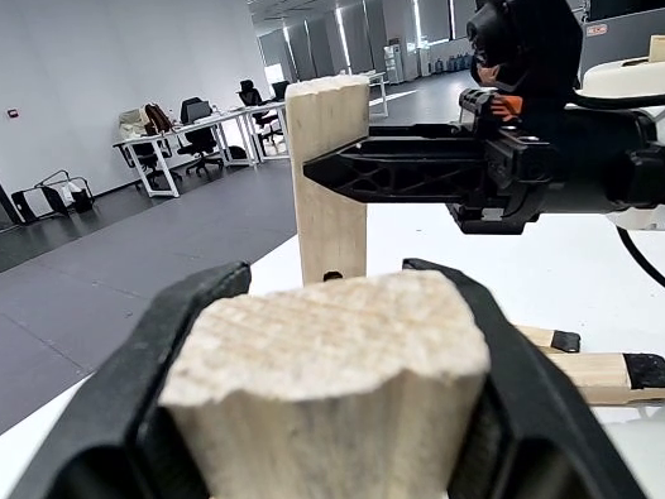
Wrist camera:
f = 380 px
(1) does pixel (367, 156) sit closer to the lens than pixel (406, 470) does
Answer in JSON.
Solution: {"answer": false}
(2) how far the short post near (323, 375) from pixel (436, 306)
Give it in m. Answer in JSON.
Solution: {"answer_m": 0.023}
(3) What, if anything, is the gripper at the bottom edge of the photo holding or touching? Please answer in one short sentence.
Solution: The gripper is holding a piece of light-coloured wood.
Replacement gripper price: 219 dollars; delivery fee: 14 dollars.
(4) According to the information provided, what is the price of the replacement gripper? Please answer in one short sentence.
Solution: The replacement gripper costs 219 dollars.
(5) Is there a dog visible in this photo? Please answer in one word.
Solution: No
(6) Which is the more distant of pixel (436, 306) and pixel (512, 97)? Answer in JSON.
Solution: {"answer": "pixel (512, 97)"}
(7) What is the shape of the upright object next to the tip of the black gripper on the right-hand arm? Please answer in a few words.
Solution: A long rectangular block
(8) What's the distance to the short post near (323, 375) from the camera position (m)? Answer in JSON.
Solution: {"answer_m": 0.056}
